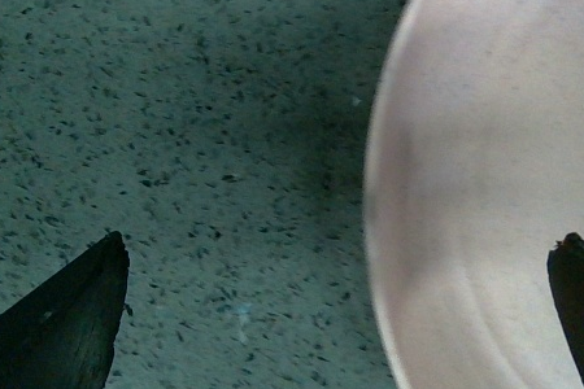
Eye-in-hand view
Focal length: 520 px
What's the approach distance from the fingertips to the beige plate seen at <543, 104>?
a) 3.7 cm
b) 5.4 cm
b) 5.4 cm
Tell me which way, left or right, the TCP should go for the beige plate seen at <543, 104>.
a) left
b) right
b) right
